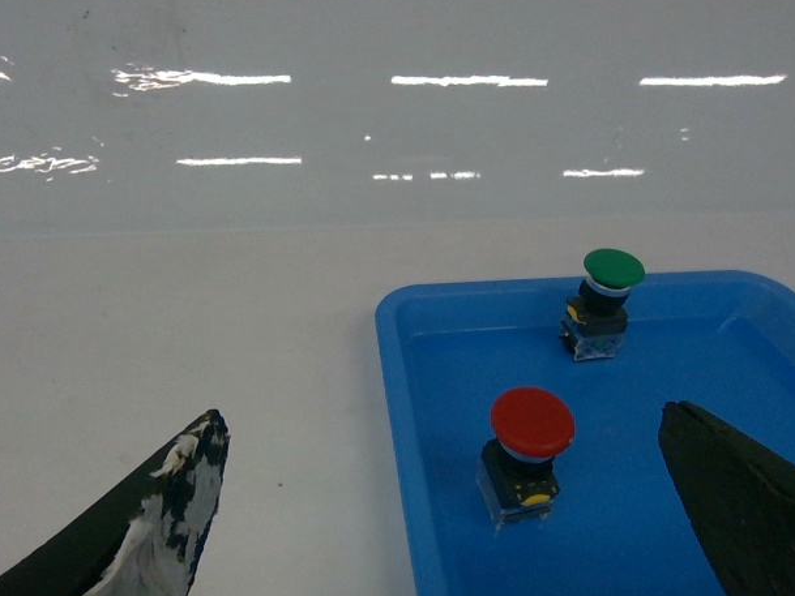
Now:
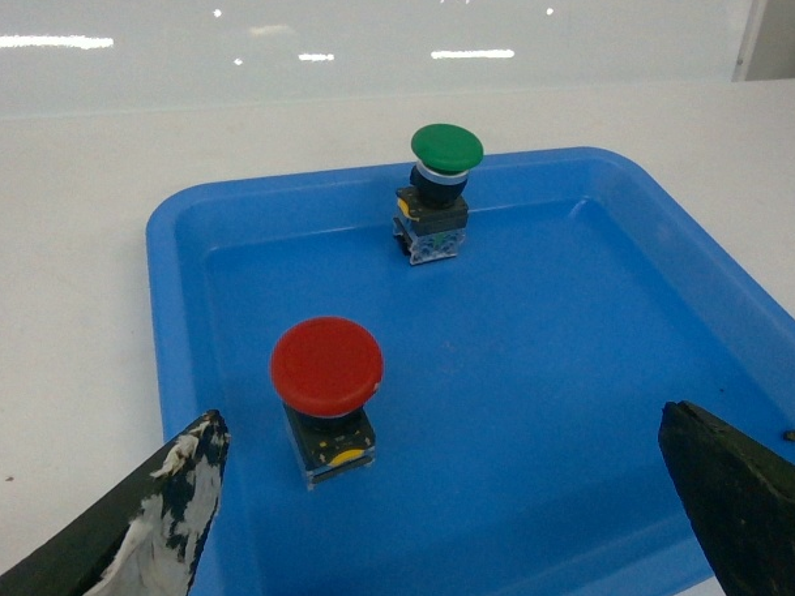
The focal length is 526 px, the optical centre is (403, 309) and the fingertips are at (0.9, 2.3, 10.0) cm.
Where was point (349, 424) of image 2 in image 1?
[539, 473]
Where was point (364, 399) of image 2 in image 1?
[559, 451]
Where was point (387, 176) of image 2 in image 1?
[552, 287]
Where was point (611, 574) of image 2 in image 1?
out of view
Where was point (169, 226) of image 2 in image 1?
[391, 314]
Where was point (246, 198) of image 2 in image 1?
[445, 297]
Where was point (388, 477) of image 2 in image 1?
[561, 530]
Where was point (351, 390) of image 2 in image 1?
[552, 440]
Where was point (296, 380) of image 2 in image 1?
[512, 427]
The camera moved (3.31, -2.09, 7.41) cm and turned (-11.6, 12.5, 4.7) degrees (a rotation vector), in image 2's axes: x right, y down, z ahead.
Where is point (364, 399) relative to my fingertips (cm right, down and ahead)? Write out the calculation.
In image 1: (559, 451)
Lens distortion: small
With the camera's turn undone = (559, 451) rotated by (11.6, -12.5, -4.7) degrees = (443, 330)
Parallax in x = 443 − 364 = 79 px
Pixels from centre = 443 − 403 = 40 px
Depth = (focal length × move right − pixels from centre × move ahead) ÷ parallax = (526 × 3.31 − 40 × 7.41) ÷ 79 = (1741.06 − 296.4) ÷ 79 = 1444.66 ÷ 79 = 18.3 cm
Right of the camera = (x − centre x) × depth ÷ focal length = (364 − 403) × 18.3 ÷ 526 = -1.4 cm
Down from the camera = (y − centre y) × depth ÷ focal length = (399 − 309) × 18.3 ÷ 526 = 3.1 cm
Offset = (right, down, depth) − fingertips = (-1.4, 3.1, 18.3) − (0.9, 2.3, 10.0) = (-2.3, 0.8, 8.3) cm
Would the fingertips close on that exact spot? no
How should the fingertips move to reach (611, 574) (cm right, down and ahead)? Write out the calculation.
In image 1: out of view, so can't triangulate
Depth ≈ 18.9 cm
Right of the camera ≈ 7.6 cm
Down from the camera ≈ 9.7 cm
Offset = (right, down, depth) − fingertips = (7.6, 9.7, 18.9) − (0.9, 2.3, 10.0) = (6.7, 7.4, 8.9) cm
Would the fingertips close on that exact spot? no
